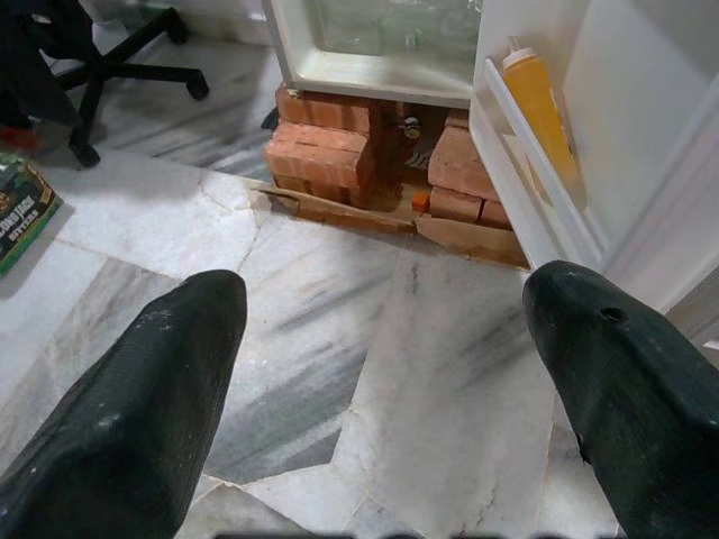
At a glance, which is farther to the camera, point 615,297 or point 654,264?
point 654,264

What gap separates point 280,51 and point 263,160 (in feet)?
1.073

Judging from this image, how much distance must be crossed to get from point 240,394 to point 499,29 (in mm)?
713

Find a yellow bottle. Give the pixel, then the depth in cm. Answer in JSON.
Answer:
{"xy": [538, 101], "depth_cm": 55.9}

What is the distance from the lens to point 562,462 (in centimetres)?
71.4

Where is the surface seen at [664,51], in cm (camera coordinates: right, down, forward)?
(25.5, -18.4, 38.1)

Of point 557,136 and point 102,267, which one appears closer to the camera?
point 557,136

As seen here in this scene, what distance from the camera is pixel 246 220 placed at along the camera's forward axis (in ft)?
3.382

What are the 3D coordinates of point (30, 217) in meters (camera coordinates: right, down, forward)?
(-0.787, -0.119, 1.057)

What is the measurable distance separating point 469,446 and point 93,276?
0.864 m

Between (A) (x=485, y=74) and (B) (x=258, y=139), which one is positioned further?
(B) (x=258, y=139)

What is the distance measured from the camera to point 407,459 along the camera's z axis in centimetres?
74.3

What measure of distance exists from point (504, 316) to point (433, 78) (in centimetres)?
46.3

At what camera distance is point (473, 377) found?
79.8cm

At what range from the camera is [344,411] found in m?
0.795

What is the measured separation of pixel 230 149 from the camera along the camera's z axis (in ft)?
3.794

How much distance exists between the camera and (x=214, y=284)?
0.088 m

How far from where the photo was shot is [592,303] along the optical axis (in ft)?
0.255
